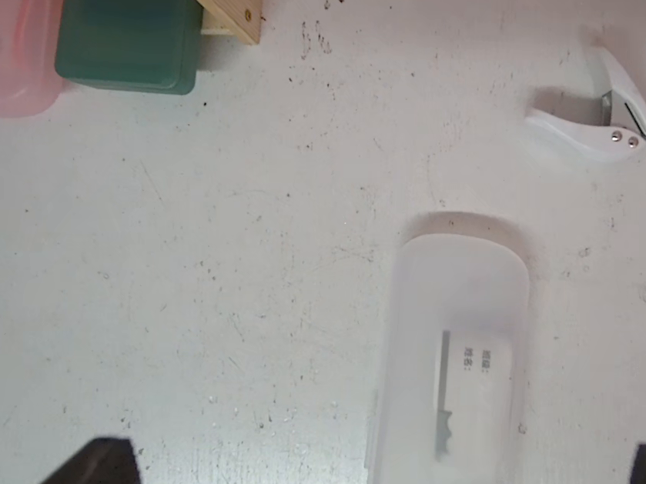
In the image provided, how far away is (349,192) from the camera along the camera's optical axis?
1.010 feet

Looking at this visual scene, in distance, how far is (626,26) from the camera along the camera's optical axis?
0.267 m

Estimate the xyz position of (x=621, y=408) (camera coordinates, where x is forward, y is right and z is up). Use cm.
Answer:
(27.3, 16.3, -8.4)

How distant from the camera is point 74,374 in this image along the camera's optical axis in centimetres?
35.0

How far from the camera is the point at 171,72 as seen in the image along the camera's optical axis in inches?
11.12

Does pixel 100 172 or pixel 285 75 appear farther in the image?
pixel 100 172

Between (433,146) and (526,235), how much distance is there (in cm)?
7.1

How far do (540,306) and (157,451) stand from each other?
23.6 cm

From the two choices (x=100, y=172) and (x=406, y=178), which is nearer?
(x=406, y=178)

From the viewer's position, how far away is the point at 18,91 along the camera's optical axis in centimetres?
31.4

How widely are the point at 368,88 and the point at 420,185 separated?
63 millimetres

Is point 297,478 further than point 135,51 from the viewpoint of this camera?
Yes

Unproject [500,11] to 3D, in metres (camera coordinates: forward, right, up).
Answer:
(0.284, 0.106, 0.129)

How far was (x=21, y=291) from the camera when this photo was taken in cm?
35.9

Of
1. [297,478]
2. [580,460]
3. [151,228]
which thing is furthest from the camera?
[151,228]

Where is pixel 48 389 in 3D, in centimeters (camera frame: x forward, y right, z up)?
(35.4, -16.4, -8.1)

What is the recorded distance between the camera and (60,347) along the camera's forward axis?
35.2 centimetres

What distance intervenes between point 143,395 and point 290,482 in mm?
100

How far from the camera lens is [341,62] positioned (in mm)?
308

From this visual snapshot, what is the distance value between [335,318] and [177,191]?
0.402 feet

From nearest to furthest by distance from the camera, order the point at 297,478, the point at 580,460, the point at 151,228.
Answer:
1. the point at 580,460
2. the point at 297,478
3. the point at 151,228

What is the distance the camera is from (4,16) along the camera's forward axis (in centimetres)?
31.3

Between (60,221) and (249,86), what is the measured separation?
14.3cm
